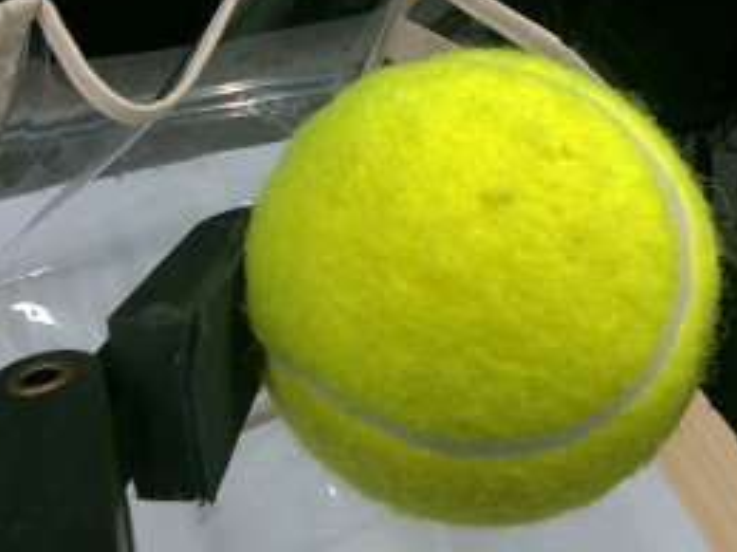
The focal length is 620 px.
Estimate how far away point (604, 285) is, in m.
0.069
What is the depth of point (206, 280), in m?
0.076
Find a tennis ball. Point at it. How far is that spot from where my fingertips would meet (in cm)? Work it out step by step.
Where the fingertips would meet: at (466, 245), depth ≈ 11.2 cm
Tennis ball: at (482, 263), depth ≈ 6.9 cm
Ahead = object depth − fingertip depth = 6.9 − 11.2 = -4.3 cm
Right of the fingertips ≈ -0.2 cm
Down from the fingertips ≈ -0.1 cm
Straight-line distance = √(ahead² + right² + down²) = √((-4.3)² + (-0.2)² + (-0.1)²) = 4.3 cm
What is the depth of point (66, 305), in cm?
36.0
